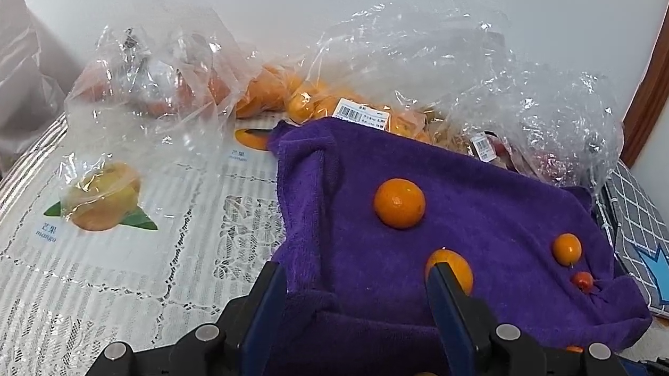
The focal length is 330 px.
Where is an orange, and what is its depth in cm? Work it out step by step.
Position in the image: (399, 201)
Endpoints: (373, 203), (425, 203)
Size in the image = 425 − 373 = 52 px
Actual size ≈ 4.0 cm
Depth = focal length × actual size ÷ size in the image = 330 × 4.0 ÷ 52 = 25.4 cm
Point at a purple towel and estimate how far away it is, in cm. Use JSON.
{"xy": [358, 322], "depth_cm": 13.9}
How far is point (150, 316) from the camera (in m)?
0.14
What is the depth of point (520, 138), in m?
0.40
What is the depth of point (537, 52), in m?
0.46
